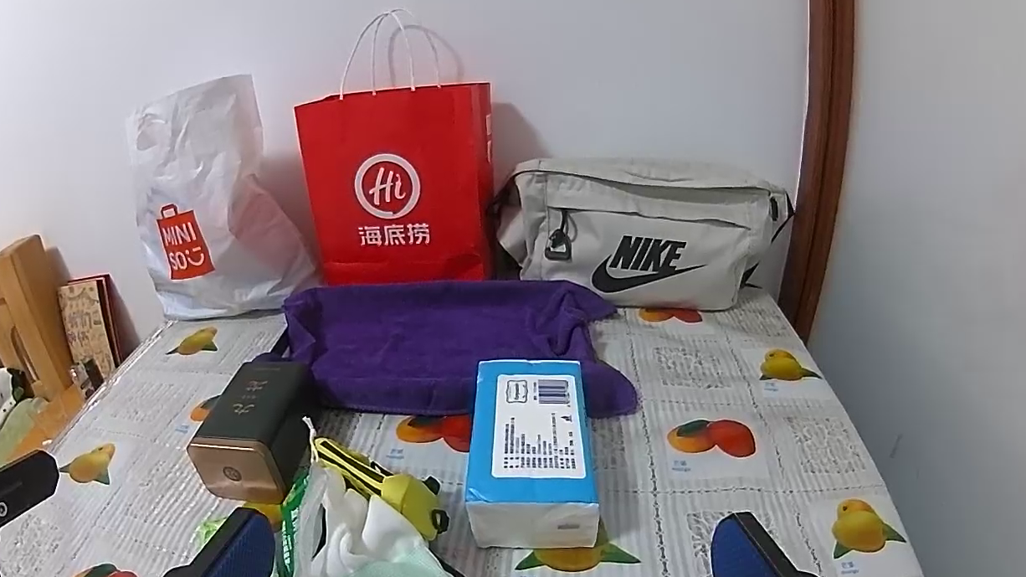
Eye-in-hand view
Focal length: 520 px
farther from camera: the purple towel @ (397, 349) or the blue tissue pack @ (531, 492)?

The purple towel.

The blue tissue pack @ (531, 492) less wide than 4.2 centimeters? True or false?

False.

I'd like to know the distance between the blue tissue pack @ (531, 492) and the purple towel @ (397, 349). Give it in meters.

0.30 meters.

